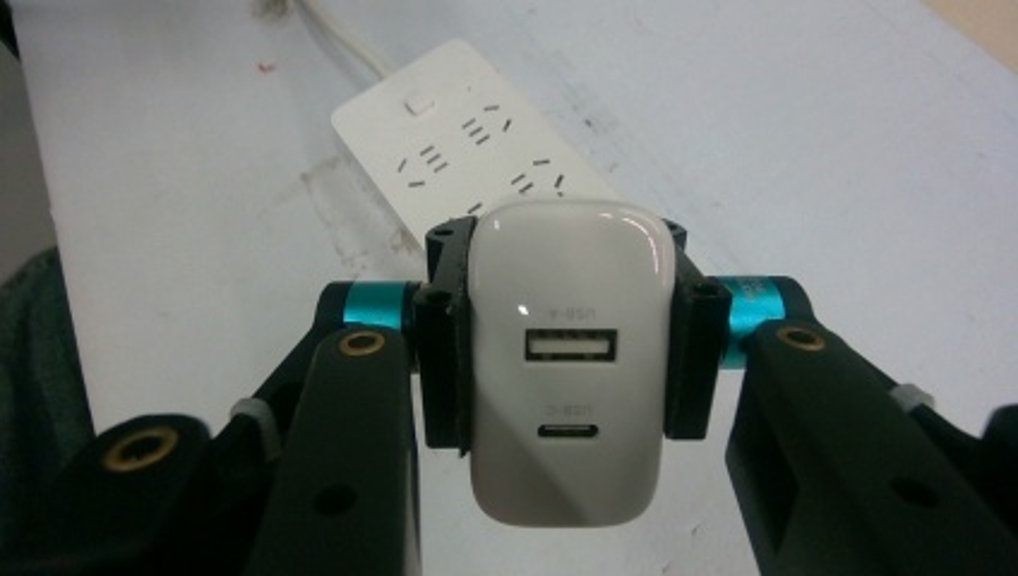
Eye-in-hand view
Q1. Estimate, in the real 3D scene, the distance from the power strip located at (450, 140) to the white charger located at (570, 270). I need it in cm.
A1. 18.2

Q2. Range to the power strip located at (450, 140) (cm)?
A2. 25.6

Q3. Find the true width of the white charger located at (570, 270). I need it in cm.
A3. 3.5

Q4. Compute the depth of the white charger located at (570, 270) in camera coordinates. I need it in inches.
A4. 3.6

